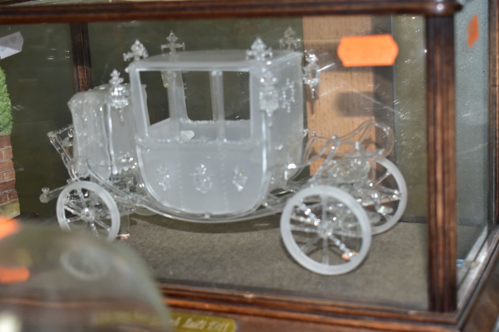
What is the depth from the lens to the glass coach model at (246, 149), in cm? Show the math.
Edge pixels: (48, 133), (408, 193)
Real span parallel to the image plane ≈ 15.7 cm
Apparent span = sqrt((408 - 48)^2 + (193 - 133)^2) = 365 px
Focal length ≈ 890 px
Depth = focal length * real span / apparent span = 890 * 15.7 / 365 = 38.3 cm
